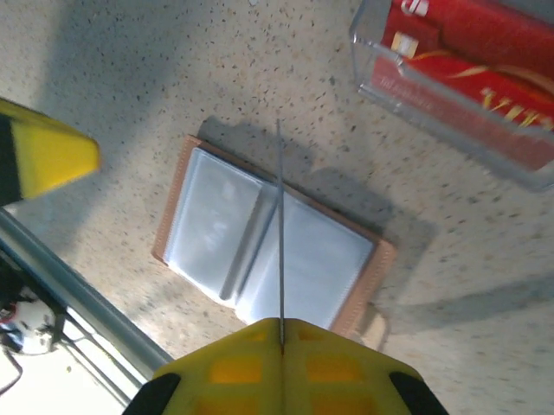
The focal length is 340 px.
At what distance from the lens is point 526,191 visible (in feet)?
0.515

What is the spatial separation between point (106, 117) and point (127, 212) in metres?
0.081

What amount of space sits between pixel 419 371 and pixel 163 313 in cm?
20.3

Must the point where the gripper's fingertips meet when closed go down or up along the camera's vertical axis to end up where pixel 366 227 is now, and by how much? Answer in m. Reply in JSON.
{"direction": "up", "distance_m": 0.025}

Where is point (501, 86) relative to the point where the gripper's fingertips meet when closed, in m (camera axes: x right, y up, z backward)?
(0.079, 0.079, -0.027)

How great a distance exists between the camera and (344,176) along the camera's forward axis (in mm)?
196

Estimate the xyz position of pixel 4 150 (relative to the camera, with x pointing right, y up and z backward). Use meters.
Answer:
(-0.114, 0.025, -0.139)

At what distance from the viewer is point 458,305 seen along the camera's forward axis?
0.179 metres

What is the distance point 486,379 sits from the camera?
0.179 meters

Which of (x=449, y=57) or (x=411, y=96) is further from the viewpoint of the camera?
(x=411, y=96)

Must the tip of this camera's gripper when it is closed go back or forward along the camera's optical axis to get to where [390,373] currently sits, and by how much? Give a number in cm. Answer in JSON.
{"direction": "back", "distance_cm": 3.1}

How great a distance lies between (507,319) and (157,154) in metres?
0.248

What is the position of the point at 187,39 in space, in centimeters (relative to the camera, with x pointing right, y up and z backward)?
(-6.2, 11.8, -23.0)

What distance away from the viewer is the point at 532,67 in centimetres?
11.1

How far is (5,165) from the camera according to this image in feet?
0.463

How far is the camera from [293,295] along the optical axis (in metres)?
0.213

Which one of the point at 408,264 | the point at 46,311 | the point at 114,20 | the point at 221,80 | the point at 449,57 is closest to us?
the point at 449,57

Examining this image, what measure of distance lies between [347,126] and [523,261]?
11.1cm

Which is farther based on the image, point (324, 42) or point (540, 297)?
point (324, 42)

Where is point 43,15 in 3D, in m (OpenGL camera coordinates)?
(-0.206, 0.172, -0.295)

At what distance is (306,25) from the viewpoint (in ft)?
0.627

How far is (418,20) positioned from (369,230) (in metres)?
0.107

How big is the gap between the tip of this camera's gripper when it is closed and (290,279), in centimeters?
12.0

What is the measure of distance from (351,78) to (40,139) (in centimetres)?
15.5

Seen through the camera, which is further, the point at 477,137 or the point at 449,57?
the point at 477,137

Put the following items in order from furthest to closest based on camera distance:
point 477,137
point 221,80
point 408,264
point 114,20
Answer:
1. point 114,20
2. point 221,80
3. point 408,264
4. point 477,137

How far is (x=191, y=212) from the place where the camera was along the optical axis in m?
0.240
